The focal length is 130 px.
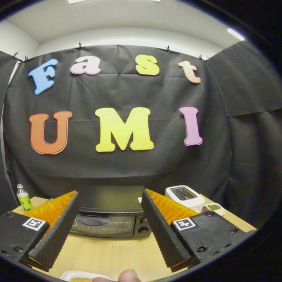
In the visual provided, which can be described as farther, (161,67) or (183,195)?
(161,67)

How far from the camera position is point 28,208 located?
33.5cm

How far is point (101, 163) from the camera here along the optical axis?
0.696 m

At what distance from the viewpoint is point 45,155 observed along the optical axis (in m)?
0.619

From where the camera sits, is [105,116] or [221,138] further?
[221,138]

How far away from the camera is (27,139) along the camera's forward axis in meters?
0.591

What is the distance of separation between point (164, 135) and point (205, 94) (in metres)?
0.559

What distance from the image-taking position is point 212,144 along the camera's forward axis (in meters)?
0.868

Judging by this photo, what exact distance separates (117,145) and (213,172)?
764 mm

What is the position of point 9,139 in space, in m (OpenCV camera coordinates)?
(-0.878, -0.029, 0.525)

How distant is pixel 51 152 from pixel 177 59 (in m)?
1.321

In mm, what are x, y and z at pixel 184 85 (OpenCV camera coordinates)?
(358, -483, 869)

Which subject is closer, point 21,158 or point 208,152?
point 21,158

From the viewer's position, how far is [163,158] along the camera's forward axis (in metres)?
0.771

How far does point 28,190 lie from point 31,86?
0.912 m

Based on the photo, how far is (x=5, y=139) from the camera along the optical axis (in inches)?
20.29

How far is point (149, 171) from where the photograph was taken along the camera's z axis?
740 millimetres
